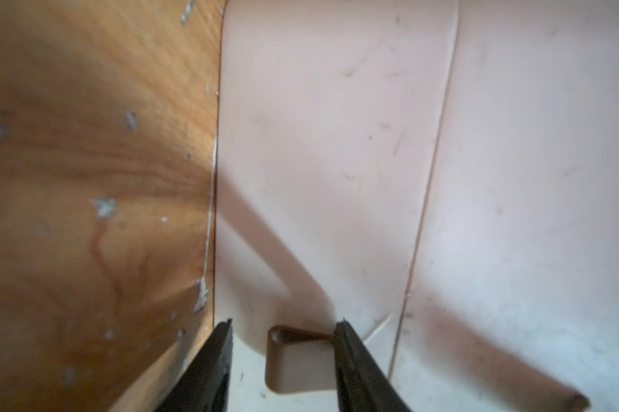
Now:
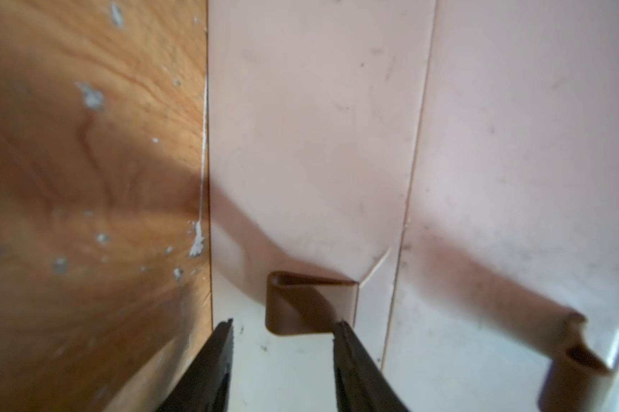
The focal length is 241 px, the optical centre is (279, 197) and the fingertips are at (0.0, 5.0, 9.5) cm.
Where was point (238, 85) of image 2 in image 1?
[247, 149]
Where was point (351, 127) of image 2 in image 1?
[357, 199]
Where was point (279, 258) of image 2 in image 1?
[280, 312]
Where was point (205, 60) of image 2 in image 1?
[216, 122]
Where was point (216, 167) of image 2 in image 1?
[223, 224]
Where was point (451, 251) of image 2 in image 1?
[453, 323]
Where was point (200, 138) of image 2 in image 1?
[208, 197]
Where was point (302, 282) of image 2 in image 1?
[302, 337]
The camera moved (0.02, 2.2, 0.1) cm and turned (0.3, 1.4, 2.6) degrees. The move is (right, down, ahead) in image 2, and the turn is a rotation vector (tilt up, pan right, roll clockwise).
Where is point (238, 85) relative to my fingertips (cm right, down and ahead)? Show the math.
Same point in image 1: (247, 149)
Lens distortion: small
With the camera's turn undone = (247, 149) rotated by (-0.3, -1.4, -2.6) degrees = (239, 152)
Parallax in y = 152 - 85 = 67 px
Pixels from centre = 152 - 197 = -45 px
Depth = (focal length * move down - pixels from centre * move ahead) / parallax = (241 * 2.2 - (-45) * 0.1) / 67 = (530.2 - (-4.5)) / 67 = 534.7 / 67 = 8.0 cm
Right of the camera: about -1.4 cm
Down from the camera: about -3.4 cm
Offset = (right, down, depth) - fingertips = (-1.4, -3.4, 8.0) - (0.0, 5.0, 9.5) = (-1.4, -8.4, -1.5) cm
Is that point where the fingertips would close? no
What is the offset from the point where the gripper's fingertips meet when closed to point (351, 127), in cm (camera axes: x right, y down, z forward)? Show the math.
Same point in image 1: (357, 199)
Lens distortion: small
With the camera's turn undone = (357, 199) rotated by (-0.3, -1.4, -2.6) degrees = (351, 197)
Parallax in y = 197 - 127 = 70 px
Pixels from centre = 197 - 197 = 0 px
Depth = (focal length * move down - pixels from centre * move ahead) / parallax = (241 * 2.2 - 0 * 0.1) / 70 = (530.2 - 0) / 70 = 530.2 / 70 = 7.6 cm
Right of the camera = (x - centre x) * depth / focal length = (351 - 279) * 7.6 / 241 = 2.3 cm
Down from the camera = (y - centre y) * depth / focal length = (127 - 197) * 7.6 / 241 = -2.2 cm
Offset = (right, down, depth) - fingertips = (2.3, -2.2, 7.6) - (0.0, 5.0, 9.5) = (2.3, -7.2, -1.9) cm
Is that point where the fingertips would close? no
